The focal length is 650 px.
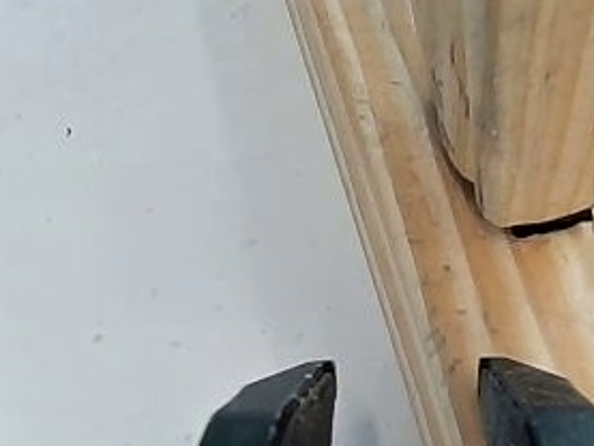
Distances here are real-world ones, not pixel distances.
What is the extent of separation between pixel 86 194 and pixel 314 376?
7.9 cm

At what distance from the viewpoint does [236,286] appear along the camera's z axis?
5.16 inches

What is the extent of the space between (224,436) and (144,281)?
70 mm

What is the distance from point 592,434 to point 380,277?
65mm

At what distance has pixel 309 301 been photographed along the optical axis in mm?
127

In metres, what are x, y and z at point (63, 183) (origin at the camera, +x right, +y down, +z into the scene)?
(-0.049, -0.007, 0.152)

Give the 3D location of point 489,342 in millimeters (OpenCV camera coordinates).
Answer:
(33, 20, 108)

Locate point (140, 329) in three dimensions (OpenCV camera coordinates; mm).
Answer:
(-30, 20, 128)

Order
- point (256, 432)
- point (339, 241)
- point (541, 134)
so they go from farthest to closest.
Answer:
point (339, 241), point (541, 134), point (256, 432)

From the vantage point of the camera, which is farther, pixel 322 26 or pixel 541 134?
pixel 322 26

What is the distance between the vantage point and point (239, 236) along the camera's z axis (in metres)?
0.14

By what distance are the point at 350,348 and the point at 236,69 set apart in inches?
3.08

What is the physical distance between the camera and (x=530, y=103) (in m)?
0.09

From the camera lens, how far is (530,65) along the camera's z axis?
89 millimetres

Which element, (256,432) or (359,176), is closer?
(256,432)

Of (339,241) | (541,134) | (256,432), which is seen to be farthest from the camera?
(339,241)

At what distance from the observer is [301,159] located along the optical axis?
0.15 m

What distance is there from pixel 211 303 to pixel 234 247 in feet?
0.04

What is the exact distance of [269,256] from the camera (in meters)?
0.13

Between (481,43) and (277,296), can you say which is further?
(277,296)

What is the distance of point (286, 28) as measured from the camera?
0.573 ft

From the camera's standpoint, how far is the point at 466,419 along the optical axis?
10.0cm

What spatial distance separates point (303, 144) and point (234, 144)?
0.01 metres
